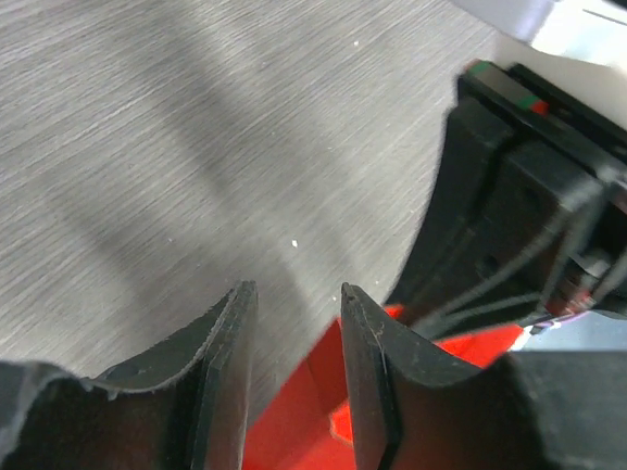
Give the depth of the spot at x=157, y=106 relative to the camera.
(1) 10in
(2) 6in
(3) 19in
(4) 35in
1
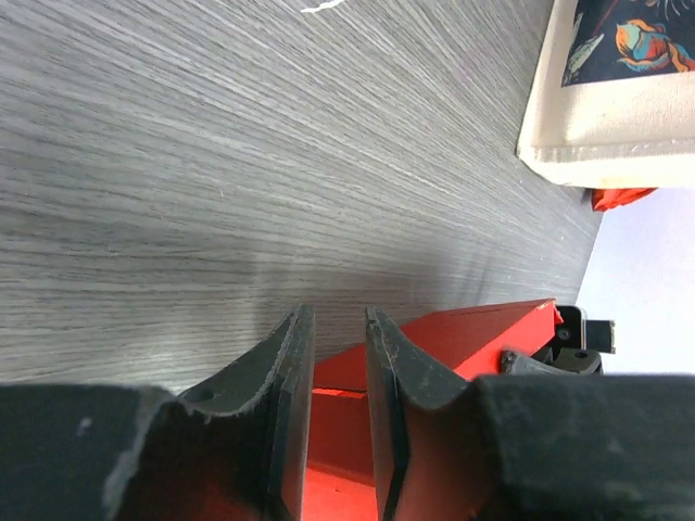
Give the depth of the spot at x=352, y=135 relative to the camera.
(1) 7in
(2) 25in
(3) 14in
1
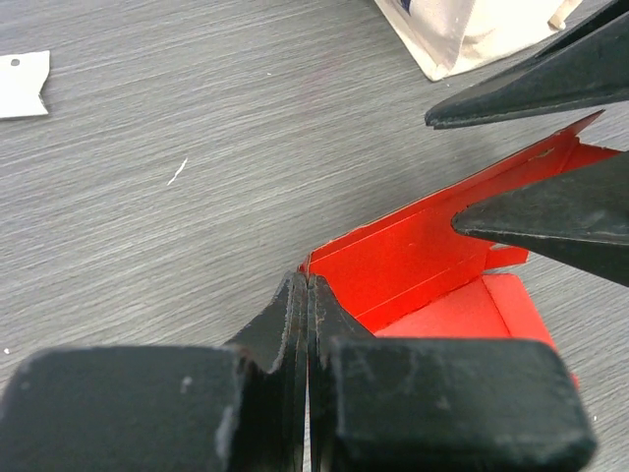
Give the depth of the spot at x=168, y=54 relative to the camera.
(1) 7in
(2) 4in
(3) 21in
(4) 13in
4
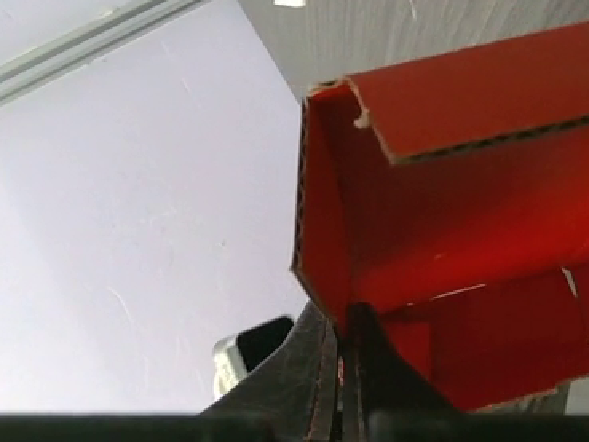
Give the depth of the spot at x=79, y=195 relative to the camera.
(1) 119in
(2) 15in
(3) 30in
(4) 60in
3
